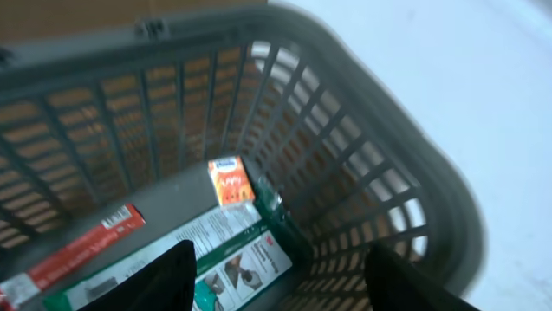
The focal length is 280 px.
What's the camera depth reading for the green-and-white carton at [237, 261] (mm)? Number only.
378
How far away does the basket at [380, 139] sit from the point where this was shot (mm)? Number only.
270
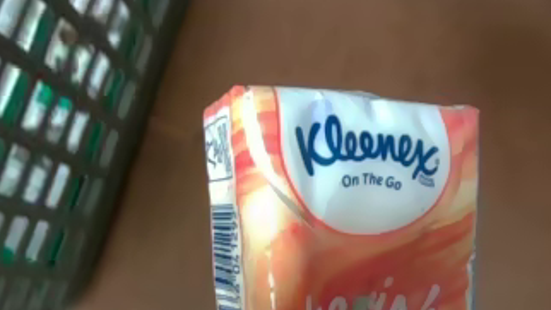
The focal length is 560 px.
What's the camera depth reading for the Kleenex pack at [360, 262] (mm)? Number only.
94
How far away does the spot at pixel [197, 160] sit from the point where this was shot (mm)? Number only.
434
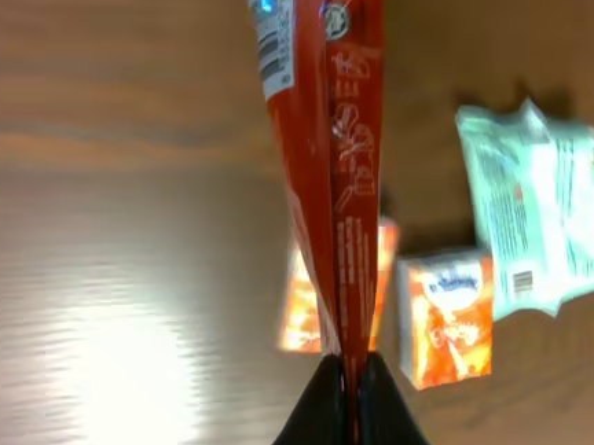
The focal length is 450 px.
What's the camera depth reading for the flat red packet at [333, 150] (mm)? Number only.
89
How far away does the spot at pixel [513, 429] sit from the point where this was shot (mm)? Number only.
302
